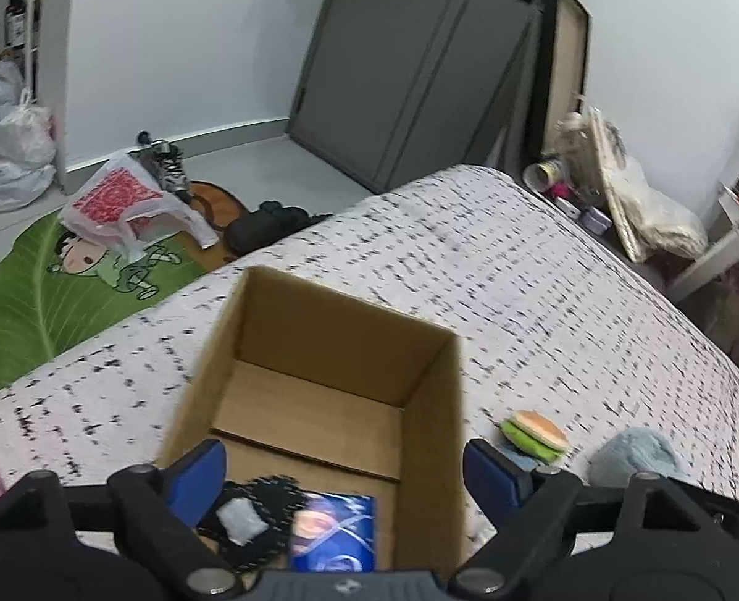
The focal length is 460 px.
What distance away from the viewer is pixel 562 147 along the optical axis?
953mm

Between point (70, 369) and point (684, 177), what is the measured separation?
1.302 m

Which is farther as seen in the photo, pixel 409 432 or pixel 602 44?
pixel 602 44

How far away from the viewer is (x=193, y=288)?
379 mm

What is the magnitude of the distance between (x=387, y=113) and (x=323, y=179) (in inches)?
12.57

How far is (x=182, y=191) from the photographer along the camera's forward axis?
1.131 m

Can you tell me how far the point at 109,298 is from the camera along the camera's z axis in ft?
2.847

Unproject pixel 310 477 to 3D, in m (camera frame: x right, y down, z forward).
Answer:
(-0.039, 0.119, 0.292)

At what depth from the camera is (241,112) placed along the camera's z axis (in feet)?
4.776

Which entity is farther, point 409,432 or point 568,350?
point 568,350

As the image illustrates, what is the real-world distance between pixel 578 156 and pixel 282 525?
3.216ft

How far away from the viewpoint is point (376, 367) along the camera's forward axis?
13.13 inches

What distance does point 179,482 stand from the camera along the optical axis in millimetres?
98

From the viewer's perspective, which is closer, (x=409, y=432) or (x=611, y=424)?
(x=409, y=432)

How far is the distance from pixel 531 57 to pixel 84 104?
1079 millimetres

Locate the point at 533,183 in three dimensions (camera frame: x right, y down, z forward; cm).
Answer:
(35.7, -25.9, 93.6)

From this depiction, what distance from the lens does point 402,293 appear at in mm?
473

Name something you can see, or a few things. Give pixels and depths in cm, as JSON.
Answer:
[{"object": "grey door", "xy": [412, 49], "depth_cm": 129.2}, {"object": "open cardboard box", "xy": [431, 382], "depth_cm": 31.8}, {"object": "green leaf rug", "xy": [60, 302], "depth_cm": 81.3}, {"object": "blue packet", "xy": [334, 533], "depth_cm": 24.3}]
